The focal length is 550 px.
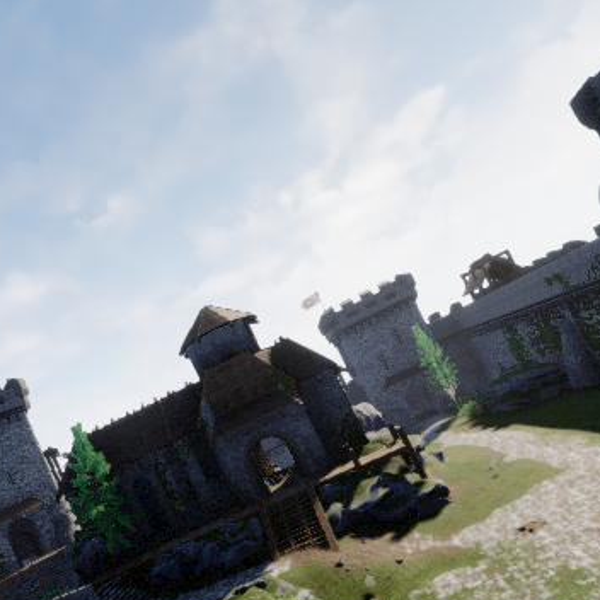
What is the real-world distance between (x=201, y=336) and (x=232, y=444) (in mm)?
8424

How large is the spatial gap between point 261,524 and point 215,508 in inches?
270

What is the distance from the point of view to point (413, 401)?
77377 mm

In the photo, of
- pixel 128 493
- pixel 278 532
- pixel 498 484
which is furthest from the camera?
pixel 128 493

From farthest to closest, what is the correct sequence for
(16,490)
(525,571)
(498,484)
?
(16,490)
(498,484)
(525,571)

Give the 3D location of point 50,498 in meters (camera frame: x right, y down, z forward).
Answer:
(-24.43, 19.53, 48.16)

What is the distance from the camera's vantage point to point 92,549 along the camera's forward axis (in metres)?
31.6

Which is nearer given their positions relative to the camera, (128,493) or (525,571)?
(525,571)

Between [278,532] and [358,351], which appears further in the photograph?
[358,351]

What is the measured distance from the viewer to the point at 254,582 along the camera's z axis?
2267 centimetres

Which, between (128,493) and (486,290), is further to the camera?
(486,290)

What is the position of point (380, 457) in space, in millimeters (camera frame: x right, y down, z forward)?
(4456, 9167, 31405)

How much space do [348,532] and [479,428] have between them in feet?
83.0

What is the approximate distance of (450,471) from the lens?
35404 millimetres

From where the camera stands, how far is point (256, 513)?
102ft

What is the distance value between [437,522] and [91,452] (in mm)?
21554

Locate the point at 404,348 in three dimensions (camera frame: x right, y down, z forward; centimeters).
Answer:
(1239, 658, 7062)

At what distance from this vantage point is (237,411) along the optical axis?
34080 millimetres

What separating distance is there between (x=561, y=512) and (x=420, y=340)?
39044 mm

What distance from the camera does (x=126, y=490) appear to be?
35984 millimetres

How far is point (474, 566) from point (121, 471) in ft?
77.5

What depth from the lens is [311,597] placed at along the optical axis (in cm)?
2201

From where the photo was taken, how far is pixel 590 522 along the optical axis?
22380mm
